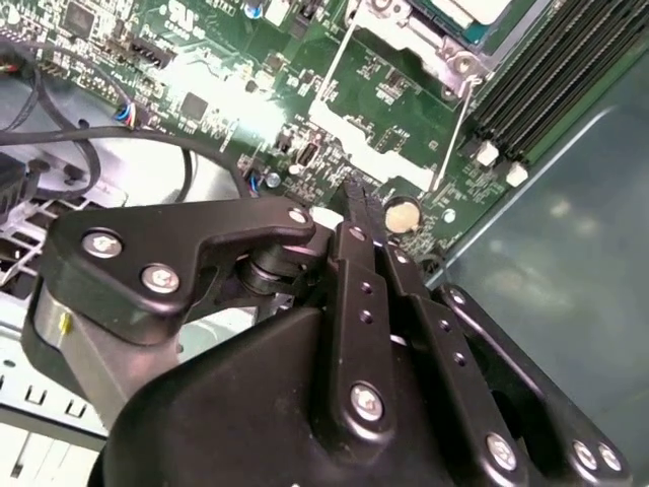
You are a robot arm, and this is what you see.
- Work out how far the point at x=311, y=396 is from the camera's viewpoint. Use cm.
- 6.8 cm.
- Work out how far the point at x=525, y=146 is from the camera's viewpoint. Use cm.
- 20.1 cm.
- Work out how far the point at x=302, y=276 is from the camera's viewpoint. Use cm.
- 11.2 cm.
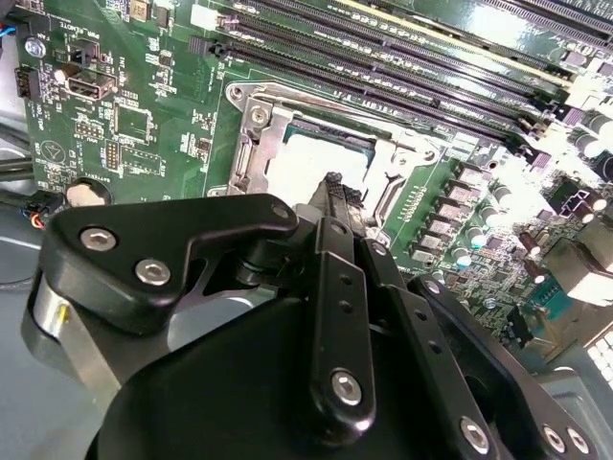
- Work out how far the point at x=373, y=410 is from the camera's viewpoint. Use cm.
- 6.1 cm.
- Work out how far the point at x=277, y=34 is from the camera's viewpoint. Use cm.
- 15.2 cm.
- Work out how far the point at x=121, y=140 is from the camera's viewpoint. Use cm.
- 18.6 cm.
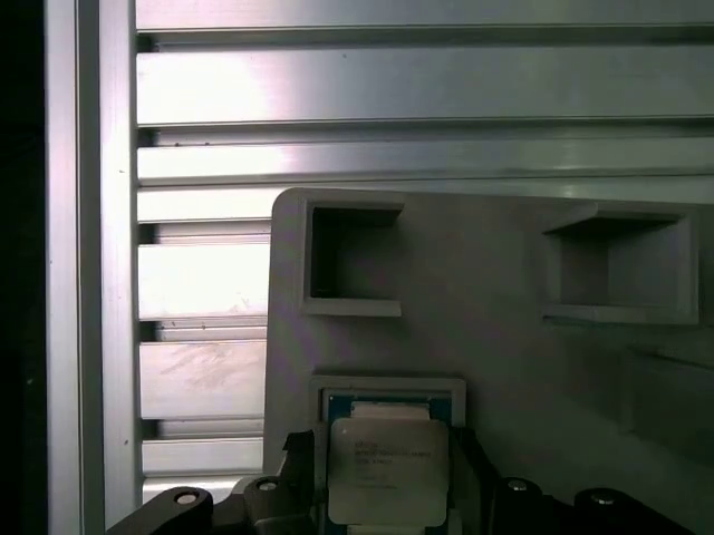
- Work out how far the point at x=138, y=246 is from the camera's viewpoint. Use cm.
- 18.1 cm.
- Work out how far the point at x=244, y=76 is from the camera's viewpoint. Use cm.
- 18.3 cm.
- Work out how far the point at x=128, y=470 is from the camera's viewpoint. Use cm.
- 17.8 cm.
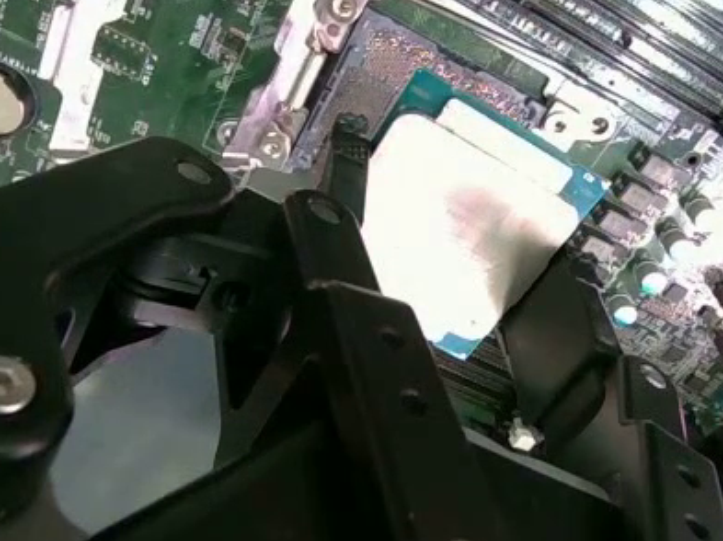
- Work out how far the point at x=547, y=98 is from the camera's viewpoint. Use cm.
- 20.9 cm.
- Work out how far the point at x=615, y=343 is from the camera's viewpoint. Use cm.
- 12.5 cm.
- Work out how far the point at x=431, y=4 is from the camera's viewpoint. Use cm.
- 20.0 cm.
